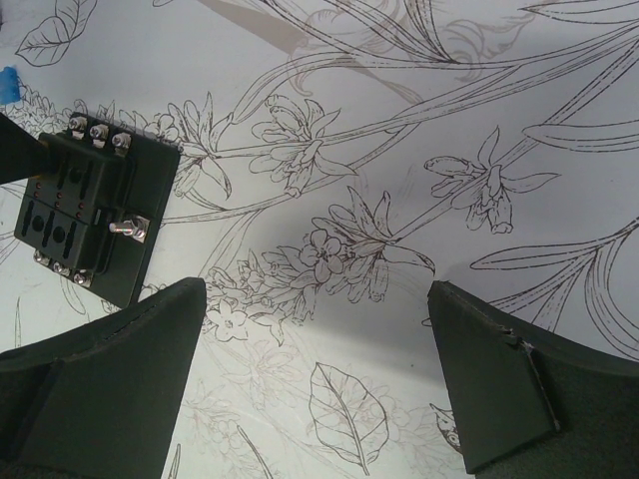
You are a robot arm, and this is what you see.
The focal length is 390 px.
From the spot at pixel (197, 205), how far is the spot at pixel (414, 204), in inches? 4 in.
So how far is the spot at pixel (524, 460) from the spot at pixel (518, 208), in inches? 4 in.
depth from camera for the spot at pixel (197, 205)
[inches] 7 in.
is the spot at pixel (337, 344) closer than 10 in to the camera Yes.
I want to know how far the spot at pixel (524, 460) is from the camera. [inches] 3 in.
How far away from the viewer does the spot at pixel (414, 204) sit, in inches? 6 in.
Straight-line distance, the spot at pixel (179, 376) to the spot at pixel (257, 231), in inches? 3 in.
